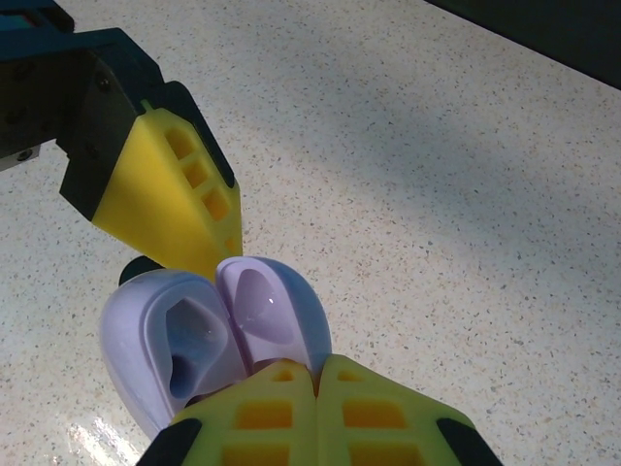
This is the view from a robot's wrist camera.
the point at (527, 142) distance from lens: 372 millimeters.
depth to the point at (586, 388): 295 millimeters.
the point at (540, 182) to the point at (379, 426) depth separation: 287 millimeters.
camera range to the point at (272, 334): 86 millimeters.
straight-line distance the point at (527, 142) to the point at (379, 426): 385 millimeters.
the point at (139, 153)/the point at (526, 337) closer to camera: The point at (139, 153).
